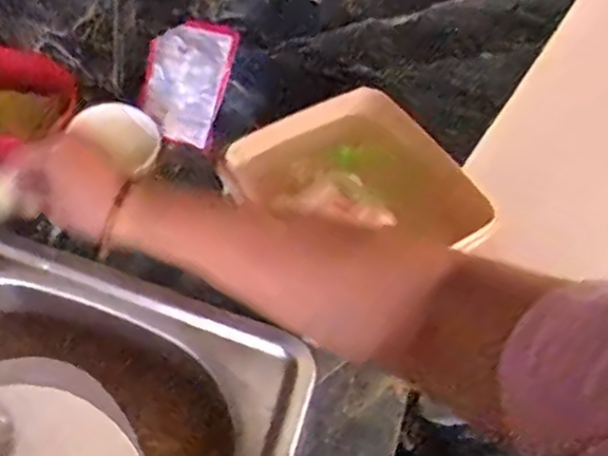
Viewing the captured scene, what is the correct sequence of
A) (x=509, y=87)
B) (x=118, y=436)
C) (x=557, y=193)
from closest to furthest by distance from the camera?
(x=118, y=436) < (x=509, y=87) < (x=557, y=193)

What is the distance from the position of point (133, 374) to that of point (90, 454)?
8.5 centimetres

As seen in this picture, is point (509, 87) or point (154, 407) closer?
point (154, 407)

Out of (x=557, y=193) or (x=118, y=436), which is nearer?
(x=118, y=436)

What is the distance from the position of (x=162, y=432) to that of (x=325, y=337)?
21.8 centimetres

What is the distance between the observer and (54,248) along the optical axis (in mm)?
632

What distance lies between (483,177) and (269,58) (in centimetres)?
33.8

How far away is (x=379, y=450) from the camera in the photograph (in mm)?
615

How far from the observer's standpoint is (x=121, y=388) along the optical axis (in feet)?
2.020

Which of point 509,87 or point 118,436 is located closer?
point 118,436

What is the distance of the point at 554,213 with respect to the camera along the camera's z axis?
0.938 m

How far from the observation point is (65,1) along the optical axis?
65.8 cm

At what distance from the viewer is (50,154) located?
49.1cm

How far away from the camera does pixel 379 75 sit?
73.1 cm

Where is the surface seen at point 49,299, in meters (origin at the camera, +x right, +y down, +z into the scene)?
(-0.250, 0.069, 0.633)

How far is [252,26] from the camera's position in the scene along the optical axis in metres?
0.709

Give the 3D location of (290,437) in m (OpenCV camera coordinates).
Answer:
(-0.013, 0.186, 0.604)

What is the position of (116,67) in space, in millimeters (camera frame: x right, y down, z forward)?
(-197, -169, 709)

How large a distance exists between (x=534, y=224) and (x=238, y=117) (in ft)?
1.377

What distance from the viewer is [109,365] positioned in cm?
62.2

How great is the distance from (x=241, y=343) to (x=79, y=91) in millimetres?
335

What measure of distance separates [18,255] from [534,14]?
0.501m

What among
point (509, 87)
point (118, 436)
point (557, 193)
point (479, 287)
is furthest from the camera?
point (557, 193)
